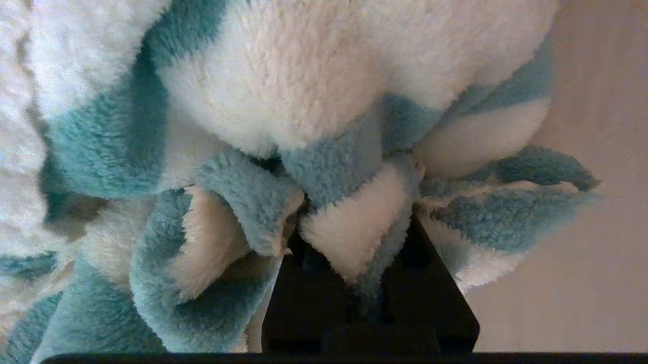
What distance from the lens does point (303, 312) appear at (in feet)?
0.25

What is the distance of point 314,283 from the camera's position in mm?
82

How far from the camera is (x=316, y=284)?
81 millimetres

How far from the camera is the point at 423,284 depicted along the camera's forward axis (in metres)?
0.08
